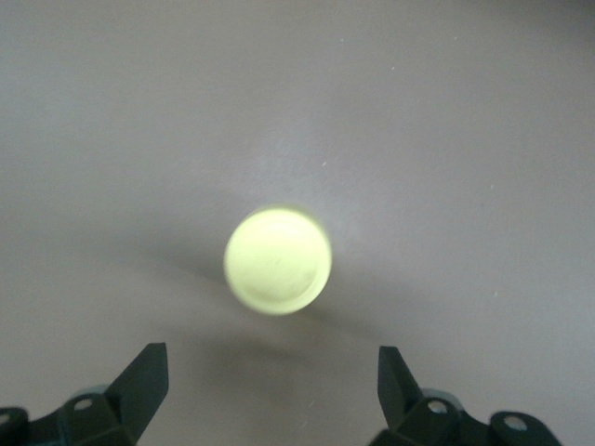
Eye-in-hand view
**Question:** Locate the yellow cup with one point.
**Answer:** (276,259)

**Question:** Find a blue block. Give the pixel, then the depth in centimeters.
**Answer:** This image doesn't seem to have a blue block in it.

